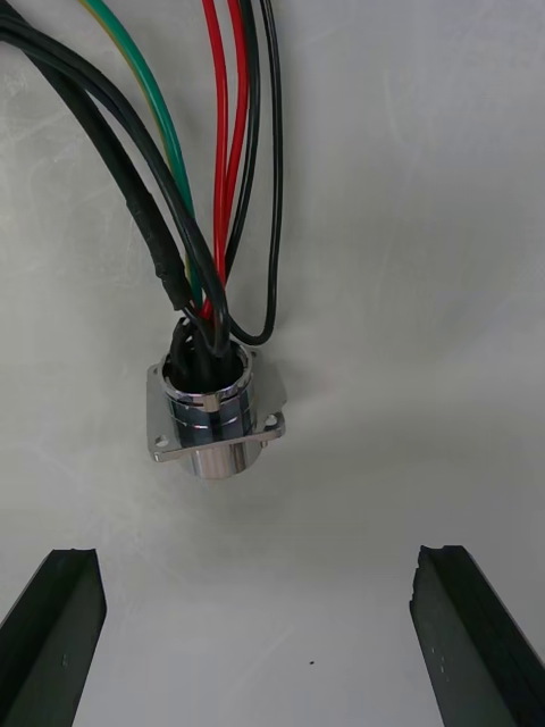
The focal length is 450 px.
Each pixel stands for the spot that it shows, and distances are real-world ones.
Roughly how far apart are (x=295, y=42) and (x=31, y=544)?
15.5 centimetres

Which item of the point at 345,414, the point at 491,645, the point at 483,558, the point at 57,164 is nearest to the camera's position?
the point at 491,645

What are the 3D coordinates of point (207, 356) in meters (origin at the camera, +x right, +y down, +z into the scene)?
(-0.013, -0.001, 0.097)

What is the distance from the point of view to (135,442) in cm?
12.7

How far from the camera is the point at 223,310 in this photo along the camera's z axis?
88 mm

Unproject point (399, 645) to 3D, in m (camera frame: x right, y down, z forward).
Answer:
(0.047, 0.103, 0.160)

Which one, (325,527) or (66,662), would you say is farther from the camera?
(325,527)

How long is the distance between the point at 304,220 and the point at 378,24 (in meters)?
0.045

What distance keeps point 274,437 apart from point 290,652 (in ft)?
0.328

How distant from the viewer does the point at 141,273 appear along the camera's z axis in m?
0.112

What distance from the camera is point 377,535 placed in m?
0.143

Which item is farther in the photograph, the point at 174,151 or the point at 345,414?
the point at 345,414

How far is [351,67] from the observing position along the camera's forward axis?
100mm

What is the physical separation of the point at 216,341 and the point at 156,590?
0.324 feet

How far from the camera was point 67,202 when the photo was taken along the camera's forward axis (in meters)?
0.106

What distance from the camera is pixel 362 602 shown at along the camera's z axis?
152mm

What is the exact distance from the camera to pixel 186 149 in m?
0.104

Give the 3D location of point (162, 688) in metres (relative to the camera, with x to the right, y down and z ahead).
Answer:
(-0.038, 0.119, 0.159)

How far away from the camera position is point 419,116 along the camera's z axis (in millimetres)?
104

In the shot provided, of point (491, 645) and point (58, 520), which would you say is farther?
point (58, 520)

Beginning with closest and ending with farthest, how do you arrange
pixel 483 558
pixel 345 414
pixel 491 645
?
pixel 491 645
pixel 345 414
pixel 483 558

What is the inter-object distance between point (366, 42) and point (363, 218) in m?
0.038

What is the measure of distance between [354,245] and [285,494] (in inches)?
2.97
